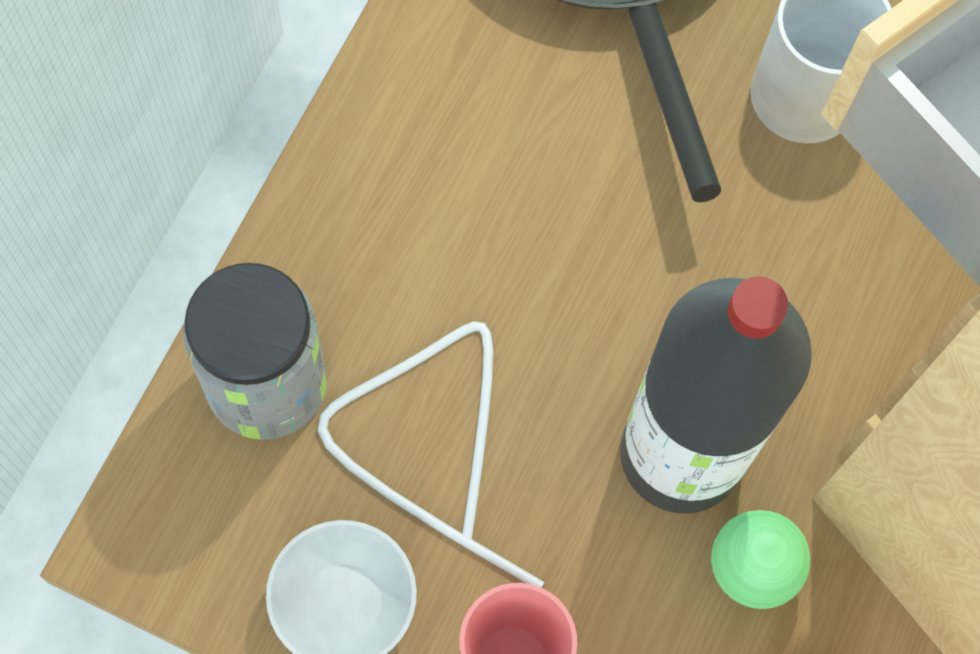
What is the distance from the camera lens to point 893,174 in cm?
89.1

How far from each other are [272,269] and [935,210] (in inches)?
17.13

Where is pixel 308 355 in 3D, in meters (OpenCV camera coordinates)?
(-0.117, 0.019, 1.111)

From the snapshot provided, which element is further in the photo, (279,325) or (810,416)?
(810,416)

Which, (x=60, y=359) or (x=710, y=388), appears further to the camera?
(x=60, y=359)

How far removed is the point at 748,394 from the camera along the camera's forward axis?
3.181 feet

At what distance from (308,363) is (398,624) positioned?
187mm

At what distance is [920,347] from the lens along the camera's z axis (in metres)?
1.250

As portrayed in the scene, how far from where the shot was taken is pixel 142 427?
3.979 ft

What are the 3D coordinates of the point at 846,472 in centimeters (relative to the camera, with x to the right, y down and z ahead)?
(23.2, 9.5, 112.4)

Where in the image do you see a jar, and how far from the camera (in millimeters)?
(256, 350), 1091 millimeters

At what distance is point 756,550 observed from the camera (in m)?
1.131

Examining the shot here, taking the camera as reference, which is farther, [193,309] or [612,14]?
[612,14]

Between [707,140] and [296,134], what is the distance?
0.309 meters

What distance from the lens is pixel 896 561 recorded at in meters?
1.145

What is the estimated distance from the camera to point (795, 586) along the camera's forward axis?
1139mm

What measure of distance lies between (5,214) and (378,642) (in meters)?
0.676

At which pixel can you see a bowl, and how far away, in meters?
(341, 590), 1.175 meters

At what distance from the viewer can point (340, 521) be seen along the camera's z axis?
3.808 ft
